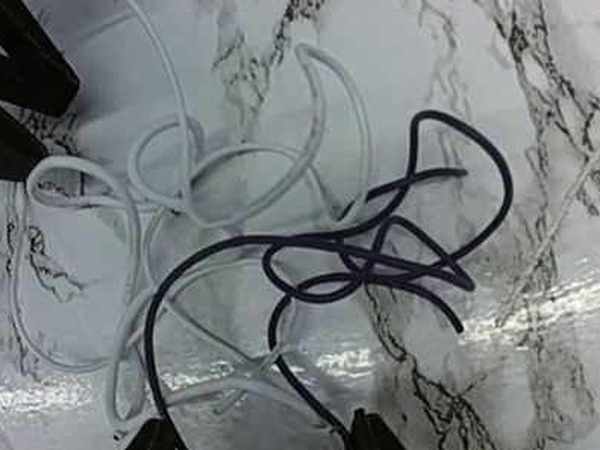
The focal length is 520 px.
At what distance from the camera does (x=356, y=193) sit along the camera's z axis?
124 millimetres

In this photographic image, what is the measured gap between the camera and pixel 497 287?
114 mm

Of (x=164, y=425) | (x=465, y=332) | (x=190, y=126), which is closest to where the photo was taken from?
(x=164, y=425)

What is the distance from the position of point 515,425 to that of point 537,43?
9.3cm

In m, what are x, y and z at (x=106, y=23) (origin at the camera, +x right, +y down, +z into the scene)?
(-0.060, -0.063, 0.147)

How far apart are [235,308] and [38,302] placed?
0.06 meters

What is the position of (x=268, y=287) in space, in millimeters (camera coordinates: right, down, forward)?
(-7, 15, 125)

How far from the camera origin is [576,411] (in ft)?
0.35

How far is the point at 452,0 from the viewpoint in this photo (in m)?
0.12

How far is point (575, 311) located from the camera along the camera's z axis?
0.11m

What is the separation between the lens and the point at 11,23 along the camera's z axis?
10.7 cm

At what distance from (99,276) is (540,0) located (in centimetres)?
14.0

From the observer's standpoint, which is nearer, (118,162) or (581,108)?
(581,108)

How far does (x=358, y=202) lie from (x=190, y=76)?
5.8 cm

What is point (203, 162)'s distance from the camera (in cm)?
13.3

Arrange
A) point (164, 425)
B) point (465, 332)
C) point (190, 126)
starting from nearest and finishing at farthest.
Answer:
point (164, 425) < point (465, 332) < point (190, 126)

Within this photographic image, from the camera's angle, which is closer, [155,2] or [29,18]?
[29,18]

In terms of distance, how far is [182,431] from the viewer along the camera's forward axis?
0.12 metres

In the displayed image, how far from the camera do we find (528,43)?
0.12 metres

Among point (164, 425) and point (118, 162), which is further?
point (118, 162)

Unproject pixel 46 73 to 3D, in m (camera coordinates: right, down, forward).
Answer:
(-0.065, -0.038, 0.119)

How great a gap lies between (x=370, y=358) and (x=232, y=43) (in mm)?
90

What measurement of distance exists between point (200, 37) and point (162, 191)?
45 millimetres
